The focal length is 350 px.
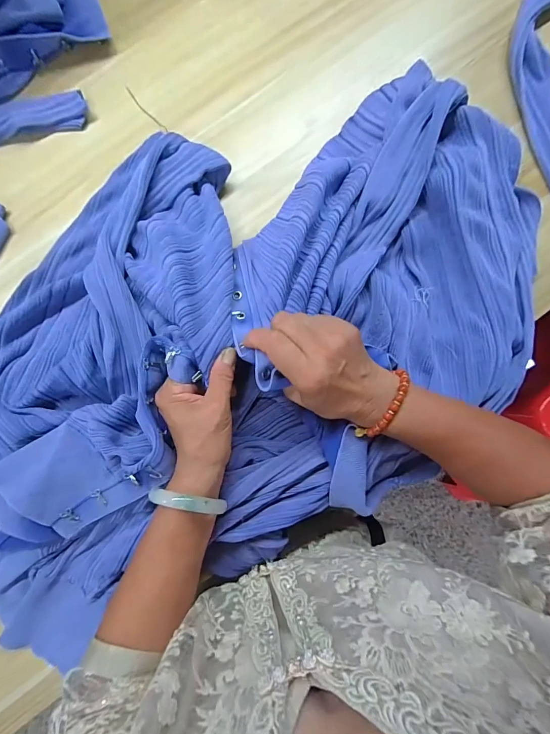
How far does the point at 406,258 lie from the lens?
1.375ft

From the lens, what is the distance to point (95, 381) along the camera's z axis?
34.7 centimetres

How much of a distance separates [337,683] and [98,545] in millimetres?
256

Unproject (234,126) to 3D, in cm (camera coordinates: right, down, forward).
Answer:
(-5.4, -28.6, 41.9)

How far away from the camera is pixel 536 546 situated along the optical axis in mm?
282

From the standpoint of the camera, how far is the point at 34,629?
1.101 feet

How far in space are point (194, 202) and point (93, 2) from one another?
0.288m

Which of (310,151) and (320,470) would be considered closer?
(320,470)

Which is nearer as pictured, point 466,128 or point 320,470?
point 320,470

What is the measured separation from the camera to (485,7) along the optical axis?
0.460 meters

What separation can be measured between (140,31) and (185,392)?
446mm

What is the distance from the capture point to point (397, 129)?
38.9 centimetres

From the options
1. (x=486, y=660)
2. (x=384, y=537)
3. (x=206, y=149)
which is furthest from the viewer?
(x=384, y=537)

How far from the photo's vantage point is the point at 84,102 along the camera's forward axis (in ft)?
1.270

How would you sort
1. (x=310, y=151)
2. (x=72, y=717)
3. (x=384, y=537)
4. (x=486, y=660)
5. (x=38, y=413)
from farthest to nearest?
(x=384, y=537)
(x=310, y=151)
(x=38, y=413)
(x=72, y=717)
(x=486, y=660)

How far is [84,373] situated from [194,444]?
151mm

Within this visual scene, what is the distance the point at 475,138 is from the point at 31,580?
2.124 feet

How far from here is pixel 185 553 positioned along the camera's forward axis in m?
0.293

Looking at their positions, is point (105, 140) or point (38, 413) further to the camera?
point (105, 140)

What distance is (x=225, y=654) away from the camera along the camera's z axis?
27.3 cm

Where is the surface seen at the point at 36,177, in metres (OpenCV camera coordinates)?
(-0.279, -0.219, 0.383)

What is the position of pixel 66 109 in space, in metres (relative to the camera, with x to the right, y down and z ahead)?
(-0.243, -0.294, 0.384)

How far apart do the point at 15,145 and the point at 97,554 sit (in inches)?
18.22
